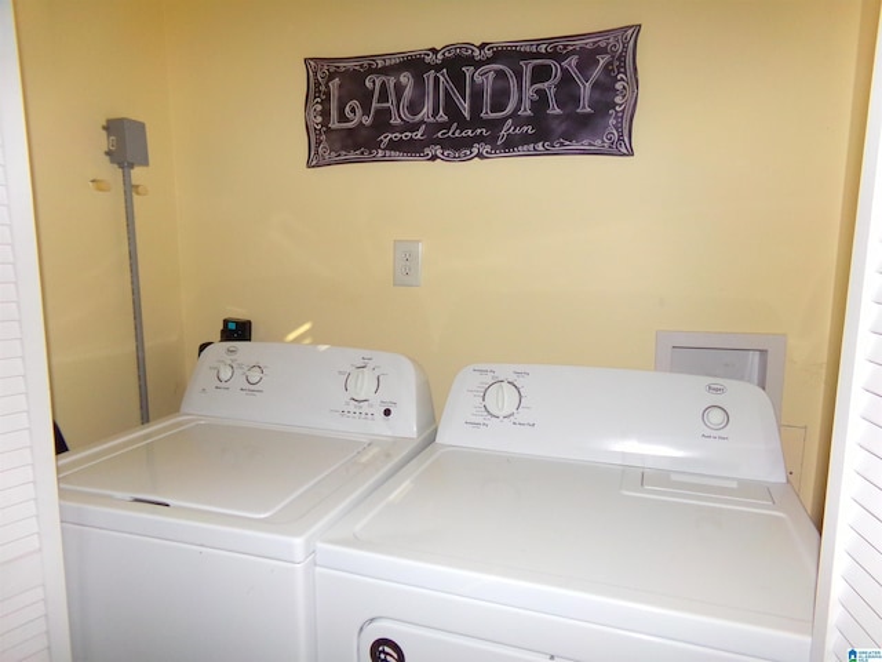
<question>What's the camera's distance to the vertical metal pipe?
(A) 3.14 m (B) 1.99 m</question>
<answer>(B)</answer>
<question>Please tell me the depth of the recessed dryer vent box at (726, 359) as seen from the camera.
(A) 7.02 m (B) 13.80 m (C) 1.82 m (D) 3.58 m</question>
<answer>(C)</answer>
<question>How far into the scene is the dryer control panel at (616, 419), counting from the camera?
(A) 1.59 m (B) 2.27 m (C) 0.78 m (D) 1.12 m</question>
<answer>(A)</answer>
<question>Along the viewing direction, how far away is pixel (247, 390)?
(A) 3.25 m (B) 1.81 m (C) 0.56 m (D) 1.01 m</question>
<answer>(B)</answer>
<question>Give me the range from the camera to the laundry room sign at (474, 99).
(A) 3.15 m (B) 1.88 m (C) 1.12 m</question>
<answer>(B)</answer>
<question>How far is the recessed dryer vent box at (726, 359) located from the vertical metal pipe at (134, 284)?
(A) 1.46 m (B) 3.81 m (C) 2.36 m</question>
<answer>(A)</answer>
